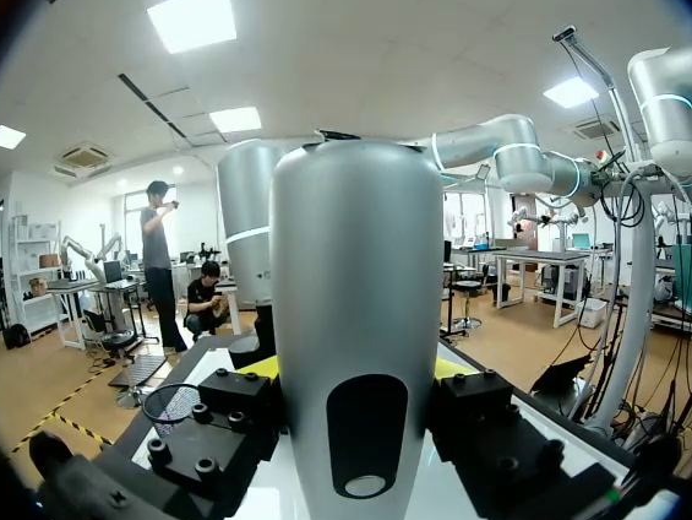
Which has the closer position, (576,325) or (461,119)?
(576,325)

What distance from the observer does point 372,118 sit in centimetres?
310.3

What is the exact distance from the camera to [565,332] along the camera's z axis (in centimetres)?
184.3

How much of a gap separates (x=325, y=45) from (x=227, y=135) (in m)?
2.21

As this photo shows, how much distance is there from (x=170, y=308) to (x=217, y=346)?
6.196 feet

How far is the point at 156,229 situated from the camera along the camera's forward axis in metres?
1.84

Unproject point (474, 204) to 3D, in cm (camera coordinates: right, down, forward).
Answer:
(279.7, -123.3, 508.1)

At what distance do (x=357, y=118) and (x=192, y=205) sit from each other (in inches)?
150.53

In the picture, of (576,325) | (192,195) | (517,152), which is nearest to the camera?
(517,152)

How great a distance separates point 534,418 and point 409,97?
312.3 cm

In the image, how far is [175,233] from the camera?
466.7 centimetres

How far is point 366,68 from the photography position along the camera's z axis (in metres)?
1.94

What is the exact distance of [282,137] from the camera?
3.56m

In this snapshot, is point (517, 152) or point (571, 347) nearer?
point (517, 152)

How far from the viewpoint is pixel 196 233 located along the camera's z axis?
4776mm

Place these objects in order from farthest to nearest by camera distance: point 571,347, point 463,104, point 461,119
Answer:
1. point 461,119
2. point 463,104
3. point 571,347

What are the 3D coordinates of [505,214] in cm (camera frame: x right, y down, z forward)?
(364.2, -107.4, 508.5)

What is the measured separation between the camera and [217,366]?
50.3 centimetres

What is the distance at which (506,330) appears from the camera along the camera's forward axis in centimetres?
226.2

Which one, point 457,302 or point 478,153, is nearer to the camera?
point 478,153

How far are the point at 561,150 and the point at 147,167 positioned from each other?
7574mm

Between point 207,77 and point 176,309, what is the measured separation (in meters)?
3.40

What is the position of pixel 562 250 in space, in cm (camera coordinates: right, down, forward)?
(301.9, -14.0, 268.5)
